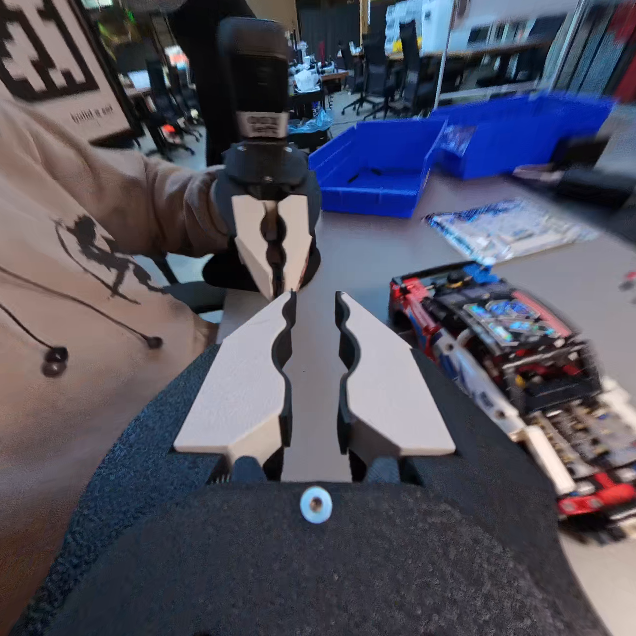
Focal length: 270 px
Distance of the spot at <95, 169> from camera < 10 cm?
no
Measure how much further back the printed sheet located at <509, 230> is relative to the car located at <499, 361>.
~22.2 cm
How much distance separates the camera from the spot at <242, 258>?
~21.4 cm
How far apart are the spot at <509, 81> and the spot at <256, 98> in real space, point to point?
~406.8 cm
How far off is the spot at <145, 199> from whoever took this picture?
~36.1 cm
